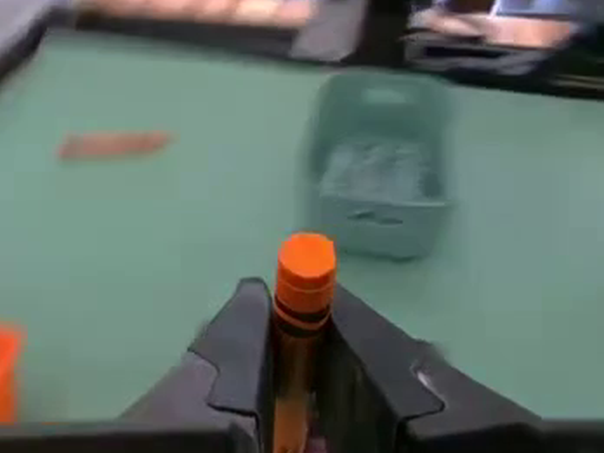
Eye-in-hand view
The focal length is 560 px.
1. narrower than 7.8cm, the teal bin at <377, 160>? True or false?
False
